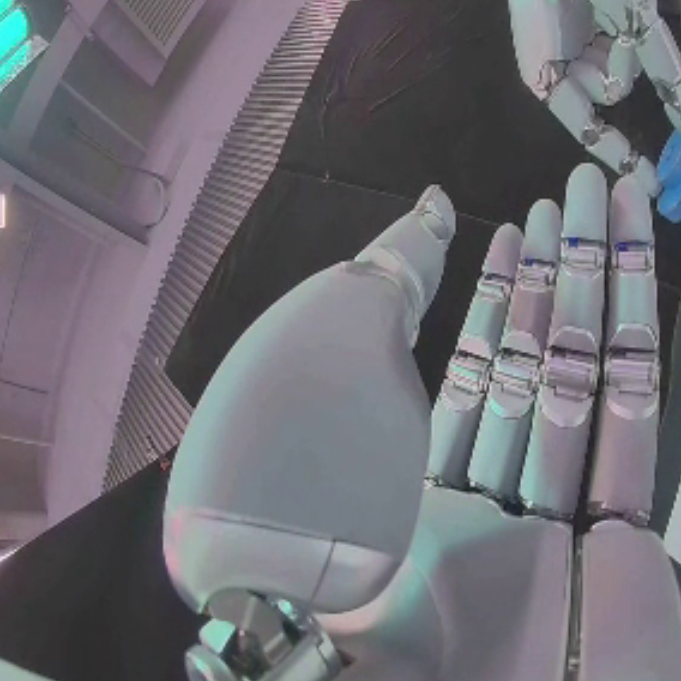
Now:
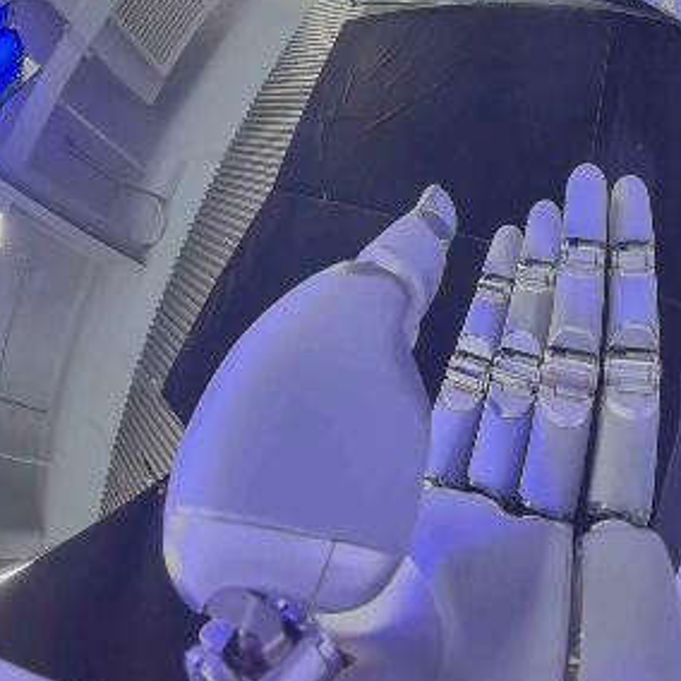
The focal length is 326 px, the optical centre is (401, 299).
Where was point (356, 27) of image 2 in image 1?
[359, 8]
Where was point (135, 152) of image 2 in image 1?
[137, 132]
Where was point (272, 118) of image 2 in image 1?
[274, 98]
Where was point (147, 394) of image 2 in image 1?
[149, 372]
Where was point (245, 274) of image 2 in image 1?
[248, 252]
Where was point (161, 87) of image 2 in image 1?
[163, 68]
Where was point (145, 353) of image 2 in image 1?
[147, 332]
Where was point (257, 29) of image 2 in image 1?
[260, 10]
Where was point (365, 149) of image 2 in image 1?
[368, 130]
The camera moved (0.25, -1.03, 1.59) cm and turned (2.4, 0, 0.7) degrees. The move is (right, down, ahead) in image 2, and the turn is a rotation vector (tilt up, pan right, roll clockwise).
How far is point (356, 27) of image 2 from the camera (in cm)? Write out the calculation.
Match in image 1: (359, 8)
Lens distortion: too large to triangulate
Depth ≈ 130.1 cm
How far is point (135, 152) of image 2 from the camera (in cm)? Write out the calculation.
Match in image 1: (137, 132)
Lens distortion: too large to triangulate
Depth ≈ 144.8 cm
